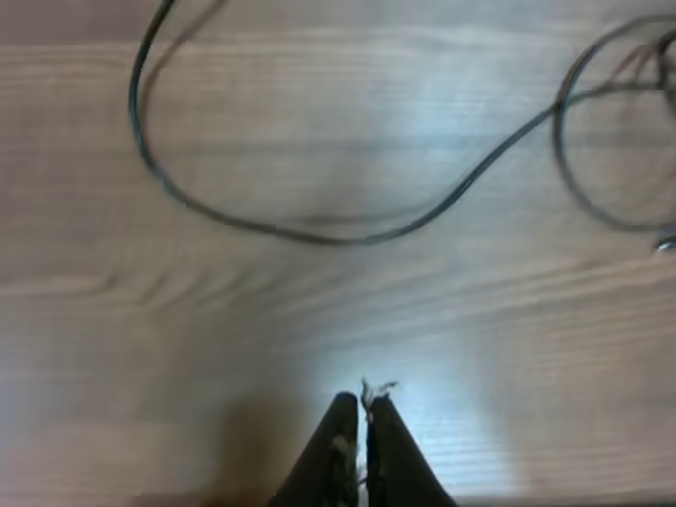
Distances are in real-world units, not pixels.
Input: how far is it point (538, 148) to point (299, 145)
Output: 0.168 m
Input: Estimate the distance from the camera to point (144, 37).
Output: About 0.317 m from the camera.
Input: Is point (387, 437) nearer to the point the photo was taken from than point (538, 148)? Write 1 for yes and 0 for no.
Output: 1
